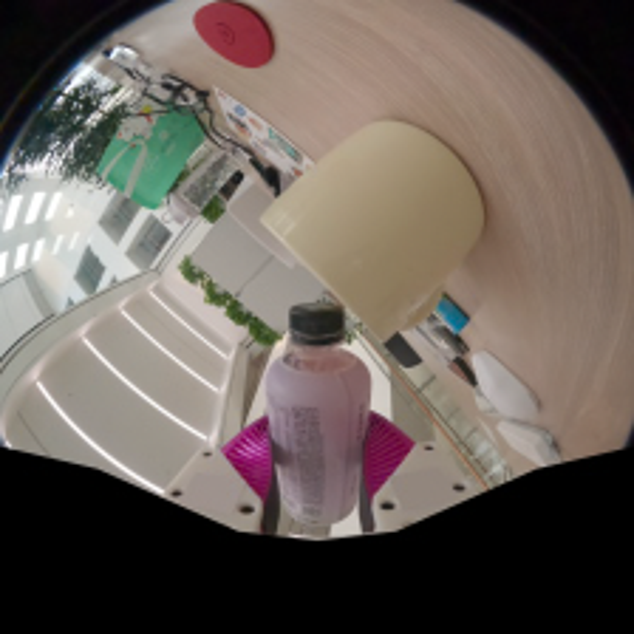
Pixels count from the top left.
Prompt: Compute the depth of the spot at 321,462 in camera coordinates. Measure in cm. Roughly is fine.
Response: 11 centimeters

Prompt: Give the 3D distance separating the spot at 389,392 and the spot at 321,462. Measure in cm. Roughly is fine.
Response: 403 centimeters

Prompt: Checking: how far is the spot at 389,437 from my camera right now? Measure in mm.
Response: 114 millimeters

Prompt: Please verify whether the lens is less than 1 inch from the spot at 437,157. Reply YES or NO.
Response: NO

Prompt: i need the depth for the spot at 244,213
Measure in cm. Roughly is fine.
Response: 92 centimeters

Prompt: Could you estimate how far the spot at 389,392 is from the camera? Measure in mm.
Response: 3781 millimeters

